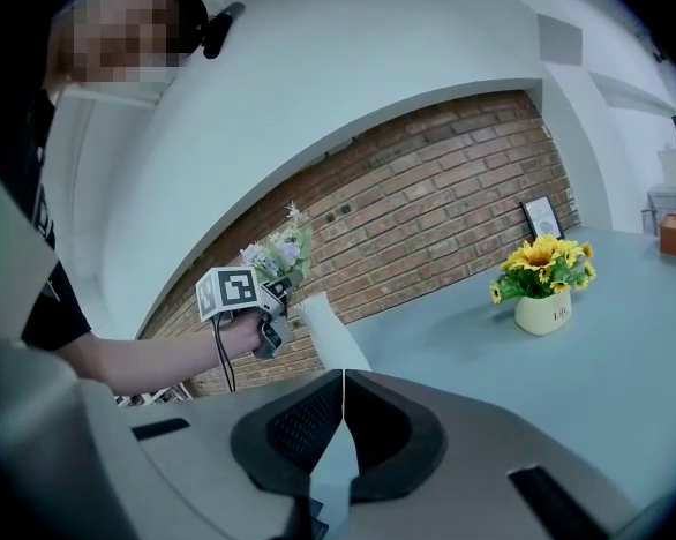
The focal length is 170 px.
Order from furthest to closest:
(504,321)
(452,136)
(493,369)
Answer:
(452,136) → (504,321) → (493,369)

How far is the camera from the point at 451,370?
10.88 inches

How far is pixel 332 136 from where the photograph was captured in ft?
1.749

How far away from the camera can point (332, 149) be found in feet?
2.112

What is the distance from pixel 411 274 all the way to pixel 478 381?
480mm

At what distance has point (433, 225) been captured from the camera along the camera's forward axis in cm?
61.1

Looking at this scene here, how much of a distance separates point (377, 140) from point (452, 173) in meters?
0.313

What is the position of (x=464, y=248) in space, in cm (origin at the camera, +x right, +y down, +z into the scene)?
(49.1, -9.1, 59.4)

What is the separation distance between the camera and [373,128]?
23.28 inches

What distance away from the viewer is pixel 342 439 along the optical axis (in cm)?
24.1

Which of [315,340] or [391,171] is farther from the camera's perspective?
[391,171]

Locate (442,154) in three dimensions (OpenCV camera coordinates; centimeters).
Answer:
(39.0, -45.1, 55.0)

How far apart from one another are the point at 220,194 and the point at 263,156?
25.2 centimetres

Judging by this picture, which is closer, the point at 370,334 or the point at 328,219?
the point at 370,334

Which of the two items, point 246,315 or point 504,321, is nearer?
point 246,315

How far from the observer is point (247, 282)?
251 mm

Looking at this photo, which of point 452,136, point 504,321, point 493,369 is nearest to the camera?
point 493,369

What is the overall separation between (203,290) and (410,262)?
25.59 inches

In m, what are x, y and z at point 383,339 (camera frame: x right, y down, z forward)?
(0.142, 0.218, 0.511)

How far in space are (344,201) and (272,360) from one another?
3.089 ft

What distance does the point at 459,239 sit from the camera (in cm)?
59.3

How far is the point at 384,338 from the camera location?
51.5cm

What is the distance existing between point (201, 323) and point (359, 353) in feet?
4.070
